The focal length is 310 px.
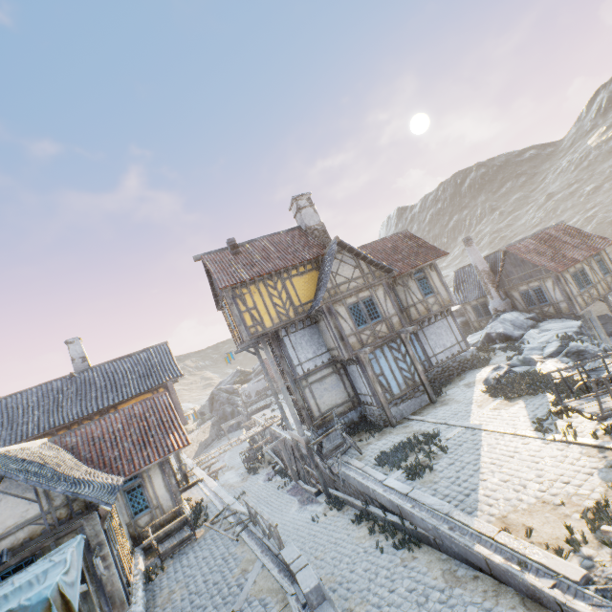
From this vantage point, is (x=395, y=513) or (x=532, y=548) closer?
(x=532, y=548)

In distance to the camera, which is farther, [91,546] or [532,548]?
[91,546]

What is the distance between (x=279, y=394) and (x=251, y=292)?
33.8 metres

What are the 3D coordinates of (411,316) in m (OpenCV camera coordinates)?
(6.34, 0.66, 18.36)

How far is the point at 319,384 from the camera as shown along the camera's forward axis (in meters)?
17.3

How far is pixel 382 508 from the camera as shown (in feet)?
36.0

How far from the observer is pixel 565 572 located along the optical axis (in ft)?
17.2

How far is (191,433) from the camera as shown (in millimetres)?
47781

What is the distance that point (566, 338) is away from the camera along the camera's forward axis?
1589 cm

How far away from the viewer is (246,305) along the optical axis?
16.5 meters

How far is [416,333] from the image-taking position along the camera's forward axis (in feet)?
61.8

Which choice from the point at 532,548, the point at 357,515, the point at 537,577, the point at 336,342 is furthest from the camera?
the point at 336,342

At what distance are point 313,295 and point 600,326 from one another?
1989cm

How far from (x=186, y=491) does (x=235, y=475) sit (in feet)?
35.9

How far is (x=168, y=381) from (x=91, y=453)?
6.50 metres

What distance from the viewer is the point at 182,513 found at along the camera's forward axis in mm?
14766

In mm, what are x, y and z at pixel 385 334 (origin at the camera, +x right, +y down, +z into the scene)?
(4289, 1515, 16438)

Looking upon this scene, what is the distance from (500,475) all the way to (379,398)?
23.1 ft

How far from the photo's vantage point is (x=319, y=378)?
682 inches

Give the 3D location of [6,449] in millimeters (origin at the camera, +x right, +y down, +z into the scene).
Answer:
(-10088, 4843, 10297)

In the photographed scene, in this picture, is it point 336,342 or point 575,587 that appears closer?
point 575,587

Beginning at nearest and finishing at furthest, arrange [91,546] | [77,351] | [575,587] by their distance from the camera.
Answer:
[575,587] → [91,546] → [77,351]

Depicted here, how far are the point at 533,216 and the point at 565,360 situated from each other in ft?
257
